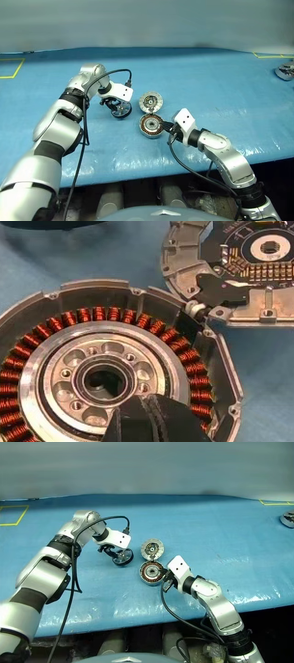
Operator: Does the camera see the lid at (280, 243) at a greater distance than the housing at (102, 393)? Yes or no?
Robot: yes
Operator: How far would I have to move to get from the housing at (102, 393) to the lid at (280, 243) in a straight line, in centimeters?
Robot: 10.3
Operator: How far from the camera would you say the point at (97, 335) is, in centimeters?
Robot: 15.2
Operator: need distance the point at (6, 268) to the point at (69, 244)
Give it in centimeters.
Robot: 4.1
Operator: Do you think the point at (6, 268) or the point at (52, 403) is closer to the camera?
Robot: point at (52, 403)
